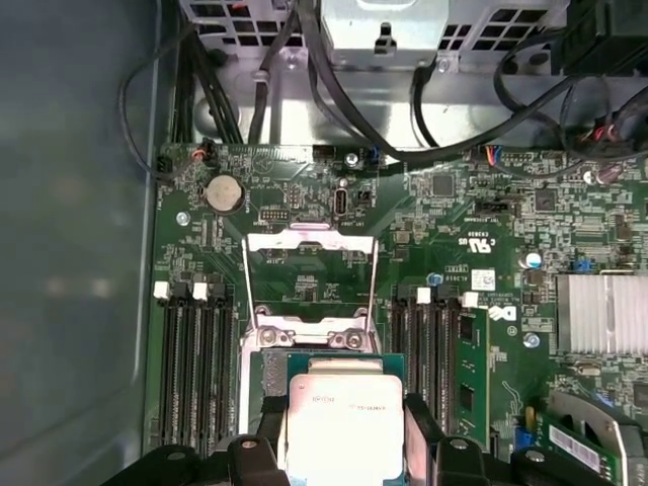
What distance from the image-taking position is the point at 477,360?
7.59 inches

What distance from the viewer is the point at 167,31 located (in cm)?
23.3

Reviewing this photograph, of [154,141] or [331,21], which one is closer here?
[331,21]

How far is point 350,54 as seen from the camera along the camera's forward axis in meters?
0.153

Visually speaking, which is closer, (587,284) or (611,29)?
(611,29)

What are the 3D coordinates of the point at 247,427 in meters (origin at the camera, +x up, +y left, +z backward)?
(-0.097, 0.040, -0.214)

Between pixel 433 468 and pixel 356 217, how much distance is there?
0.467ft

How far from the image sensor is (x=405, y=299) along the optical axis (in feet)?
0.697

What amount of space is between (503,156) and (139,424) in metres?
0.252

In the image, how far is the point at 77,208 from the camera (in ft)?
0.530

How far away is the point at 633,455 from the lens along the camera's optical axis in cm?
14.8

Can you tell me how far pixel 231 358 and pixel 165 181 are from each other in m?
0.106

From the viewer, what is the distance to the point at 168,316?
8.57 inches

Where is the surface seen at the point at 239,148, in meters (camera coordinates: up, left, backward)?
(0.057, 0.047, -0.231)

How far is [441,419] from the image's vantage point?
212mm

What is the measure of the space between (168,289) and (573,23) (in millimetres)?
227

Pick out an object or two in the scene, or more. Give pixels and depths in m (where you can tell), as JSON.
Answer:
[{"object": "chip", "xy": [344, 430], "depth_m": 0.147}, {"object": "cpu cover", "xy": [278, 242]}]

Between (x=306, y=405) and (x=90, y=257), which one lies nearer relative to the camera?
(x=306, y=405)
